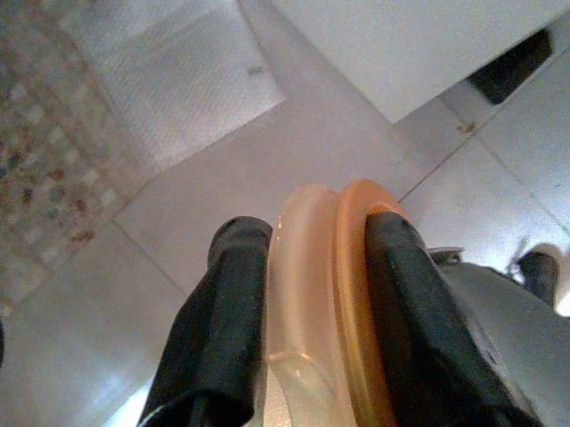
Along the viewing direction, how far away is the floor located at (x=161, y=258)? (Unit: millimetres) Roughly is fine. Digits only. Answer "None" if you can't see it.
647
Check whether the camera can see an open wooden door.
no
